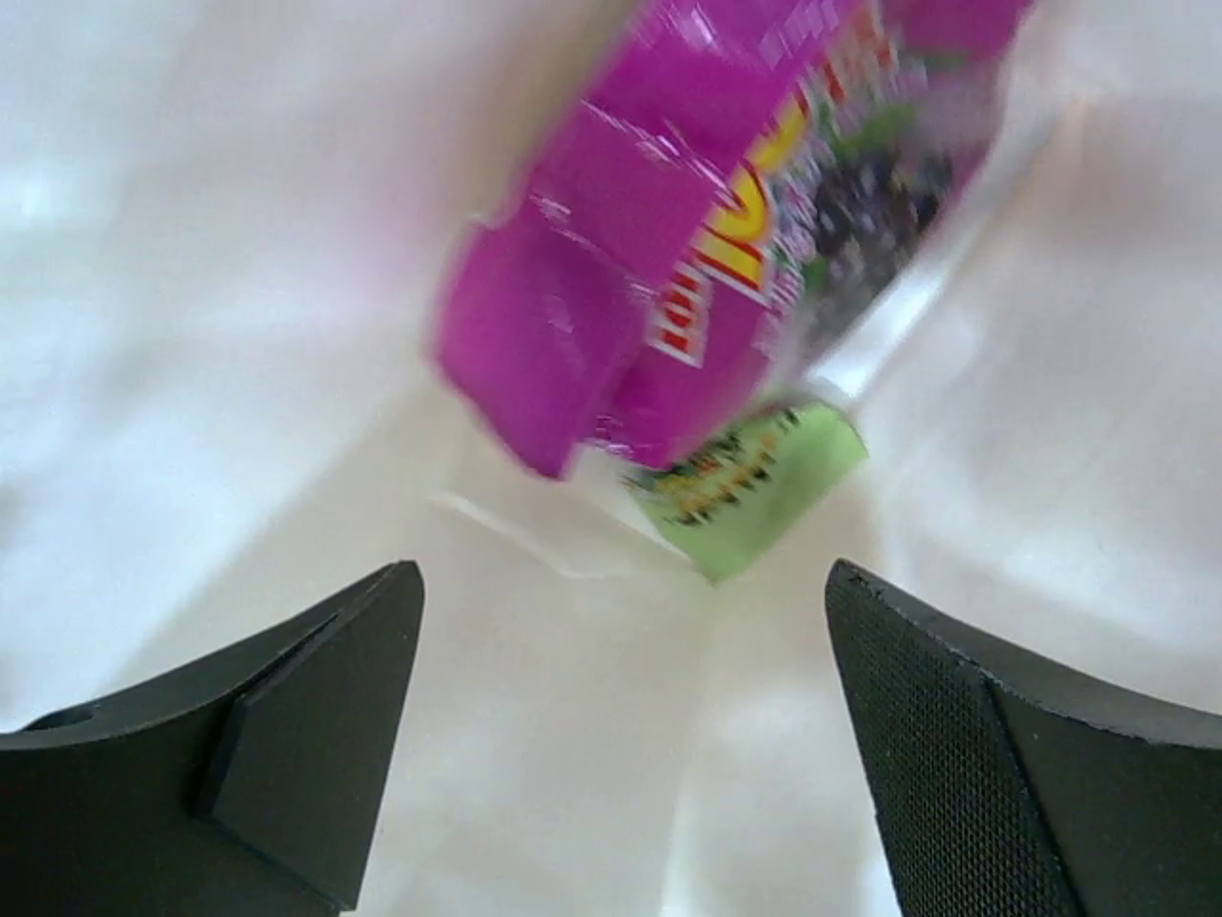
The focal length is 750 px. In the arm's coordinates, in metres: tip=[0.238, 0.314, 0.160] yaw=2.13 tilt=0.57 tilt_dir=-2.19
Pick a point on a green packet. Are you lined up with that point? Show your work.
Green packet: at (722, 505)
Where the gripper would land: (717, 386)
Error right in the image ≈ 0.004 m
Error up in the image ≈ -0.048 m
Image right, in the arm's axes = (cos(yaw), sin(yaw)) = (cos(2.13), sin(2.13)) = (-0.531, 0.848)
Image up, in the arm's axes = (-sin(yaw), cos(yaw)) = (-0.848, -0.531)
Move = error right × image right + error up × image up = 0.004 × (-0.531, 0.848) + (-0.048) × (-0.848, -0.531) = (0.039, 0.029) m
New position = tip + move = (0.238, 0.314) + (0.039, 0.029) = (0.277, 0.343) m
Length of the move = √(0.039² + 0.029²) = 0.049 m
Lined up (within 0.02 m)? 0.049 ≥ 0.02, so no
